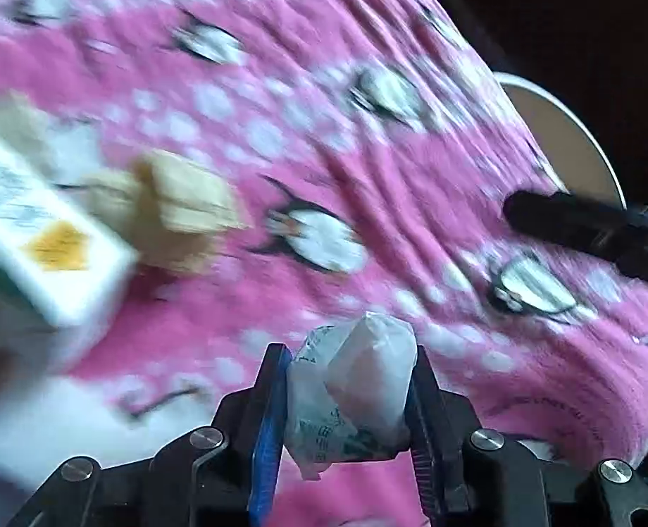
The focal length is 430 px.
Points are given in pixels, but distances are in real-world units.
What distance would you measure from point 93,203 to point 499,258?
20.4cm

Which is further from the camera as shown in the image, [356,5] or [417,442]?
[356,5]

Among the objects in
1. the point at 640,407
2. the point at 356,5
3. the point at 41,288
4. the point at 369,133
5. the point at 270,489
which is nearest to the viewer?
the point at 270,489

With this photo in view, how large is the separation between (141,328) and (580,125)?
548 millimetres

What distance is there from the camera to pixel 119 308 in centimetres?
17.0

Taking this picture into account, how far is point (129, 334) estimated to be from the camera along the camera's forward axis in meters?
0.168

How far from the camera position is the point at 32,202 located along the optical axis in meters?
0.127

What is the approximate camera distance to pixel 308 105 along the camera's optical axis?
0.237 meters

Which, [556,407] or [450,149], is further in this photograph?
[450,149]

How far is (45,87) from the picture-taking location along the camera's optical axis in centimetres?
19.3

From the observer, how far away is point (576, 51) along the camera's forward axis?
953mm

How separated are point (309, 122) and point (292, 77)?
3.5cm

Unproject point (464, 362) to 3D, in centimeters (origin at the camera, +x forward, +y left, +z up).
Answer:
(19.5, -6.6, -4.7)

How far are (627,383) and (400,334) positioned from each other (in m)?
0.161

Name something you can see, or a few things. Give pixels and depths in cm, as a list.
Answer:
- pink penguin cloth (351, 162): 23.0 cm
- crumpled brown paper ball (182, 211): 15.0 cm

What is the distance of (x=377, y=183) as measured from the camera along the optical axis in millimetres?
229

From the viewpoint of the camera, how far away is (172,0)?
0.241m

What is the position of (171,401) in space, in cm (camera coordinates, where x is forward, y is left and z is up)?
(16.3, 6.2, -5.6)
